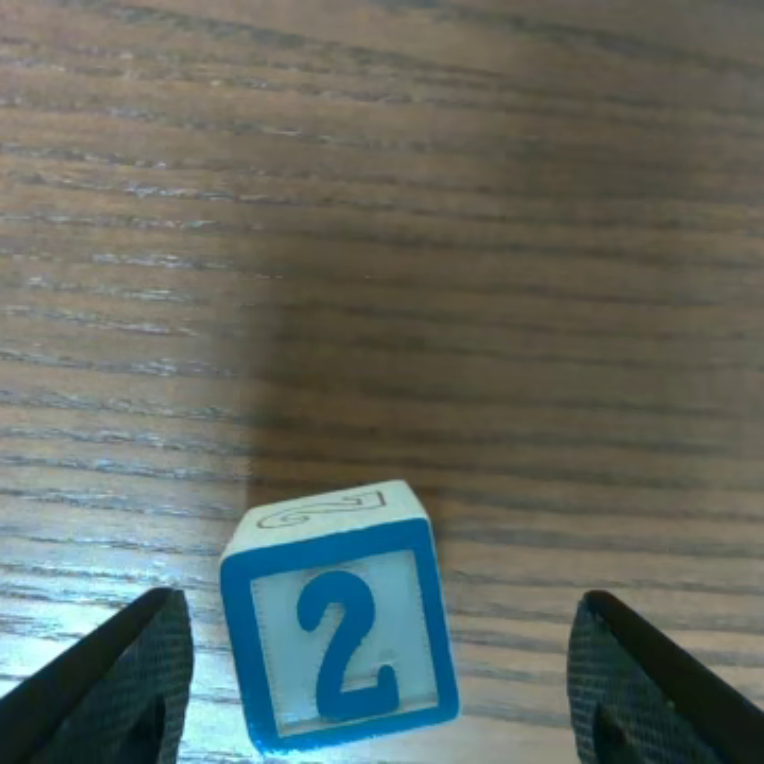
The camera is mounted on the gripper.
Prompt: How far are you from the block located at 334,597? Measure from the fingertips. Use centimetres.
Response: 1.1 cm

